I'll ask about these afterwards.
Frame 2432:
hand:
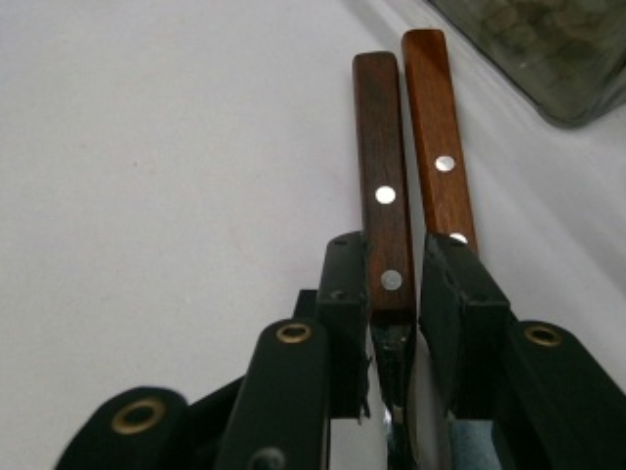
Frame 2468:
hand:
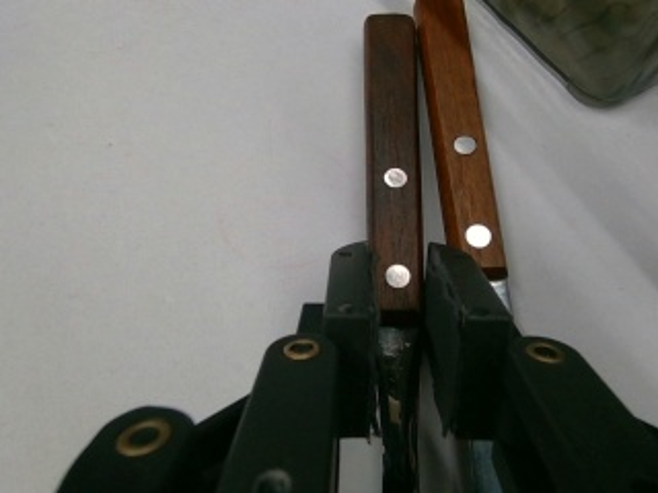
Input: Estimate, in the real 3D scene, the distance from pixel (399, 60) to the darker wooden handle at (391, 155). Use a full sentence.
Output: The Euclidean distance from pixel (399, 60) to the darker wooden handle at (391, 155) measures 31 millimetres.
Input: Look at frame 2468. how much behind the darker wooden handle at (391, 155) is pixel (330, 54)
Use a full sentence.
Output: Behind the darker wooden handle at (391, 155), at a greater camera distance, sits pixel (330, 54), by 47 millimetres.
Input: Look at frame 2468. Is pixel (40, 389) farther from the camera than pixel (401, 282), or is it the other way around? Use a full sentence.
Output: Checking pixel (40, 389) against pixel (401, 282), the farther from the camera turns out to be pixel (40, 389).
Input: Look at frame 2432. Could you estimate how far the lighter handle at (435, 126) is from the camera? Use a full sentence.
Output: The depth of the lighter handle at (435, 126) is 125 millimetres.
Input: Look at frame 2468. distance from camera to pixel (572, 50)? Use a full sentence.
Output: The camera depth at pixel (572, 50) is 124 millimetres.
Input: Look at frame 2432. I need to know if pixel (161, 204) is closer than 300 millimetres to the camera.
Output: yes
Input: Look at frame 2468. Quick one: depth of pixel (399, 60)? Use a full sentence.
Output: Along the camera's viewing axis, pixel (399, 60) is 113 millimetres out.
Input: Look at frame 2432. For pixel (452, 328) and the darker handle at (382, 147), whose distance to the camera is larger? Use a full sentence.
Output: As for pixel (452, 328) and the darker handle at (382, 147), the farther away is the darker handle at (382, 147).
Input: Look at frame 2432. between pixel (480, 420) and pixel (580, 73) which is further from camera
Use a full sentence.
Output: Comparing pixel (580, 73) and pixel (480, 420), the more distant object is pixel (580, 73).
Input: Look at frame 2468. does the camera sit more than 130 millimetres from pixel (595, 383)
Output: no
